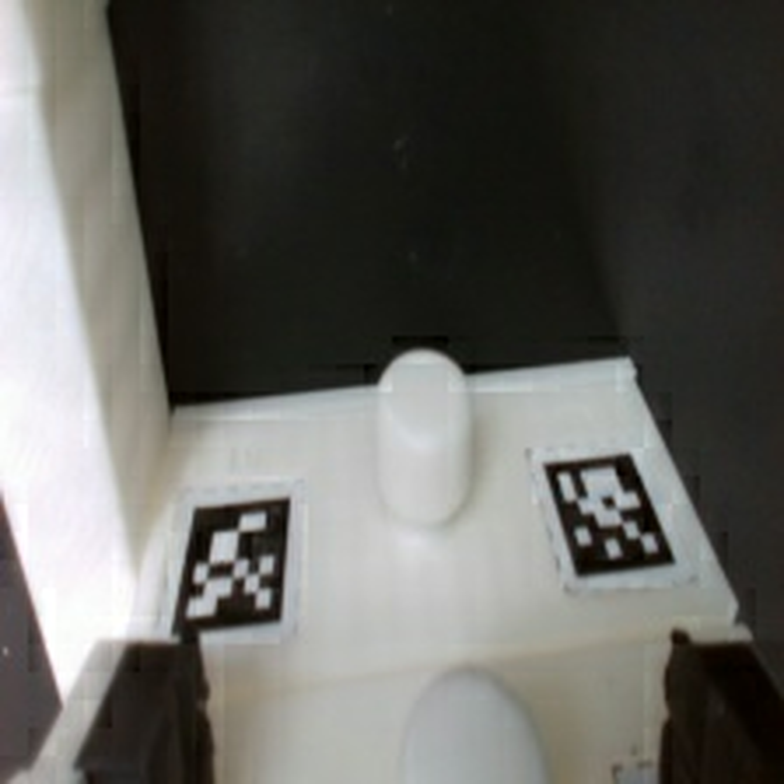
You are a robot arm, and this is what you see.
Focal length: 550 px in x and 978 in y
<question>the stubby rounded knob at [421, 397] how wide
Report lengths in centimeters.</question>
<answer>About 1.7 centimeters.</answer>
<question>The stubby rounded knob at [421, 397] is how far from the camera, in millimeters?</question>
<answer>Maybe 106 millimeters.</answer>
